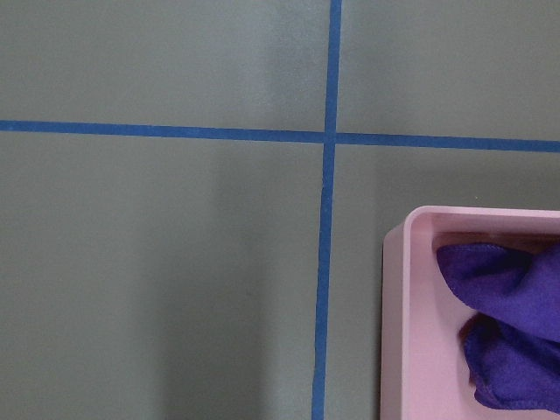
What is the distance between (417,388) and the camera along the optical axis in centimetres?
33.2

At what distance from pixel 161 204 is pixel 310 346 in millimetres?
179

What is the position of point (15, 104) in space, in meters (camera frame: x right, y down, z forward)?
(-0.246, -0.096, 0.373)

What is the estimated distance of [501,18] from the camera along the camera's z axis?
0.362 m

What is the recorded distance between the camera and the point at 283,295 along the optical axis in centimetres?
34.7

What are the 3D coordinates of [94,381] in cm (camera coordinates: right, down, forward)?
(-16.0, 14.8, 34.7)

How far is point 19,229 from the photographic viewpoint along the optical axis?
36.2 centimetres

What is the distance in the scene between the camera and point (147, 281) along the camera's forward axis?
35.3 cm

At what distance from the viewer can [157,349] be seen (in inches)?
13.67

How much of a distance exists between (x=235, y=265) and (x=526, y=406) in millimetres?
244

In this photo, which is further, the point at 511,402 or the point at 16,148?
the point at 16,148

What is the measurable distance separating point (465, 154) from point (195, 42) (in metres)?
0.262

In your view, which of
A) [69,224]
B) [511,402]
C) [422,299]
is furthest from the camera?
[69,224]

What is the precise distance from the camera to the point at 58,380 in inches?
13.70

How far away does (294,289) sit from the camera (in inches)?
13.67

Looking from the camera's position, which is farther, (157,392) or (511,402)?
(157,392)

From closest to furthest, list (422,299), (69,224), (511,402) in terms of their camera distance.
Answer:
1. (511,402)
2. (422,299)
3. (69,224)

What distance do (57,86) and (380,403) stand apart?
40.1 cm

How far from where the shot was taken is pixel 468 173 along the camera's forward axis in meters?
0.351

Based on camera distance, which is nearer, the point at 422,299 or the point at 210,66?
the point at 422,299

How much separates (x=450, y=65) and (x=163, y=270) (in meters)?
0.312

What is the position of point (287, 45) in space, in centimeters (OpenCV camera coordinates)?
(0.6, -14.9, 36.8)

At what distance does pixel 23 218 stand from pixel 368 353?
326mm
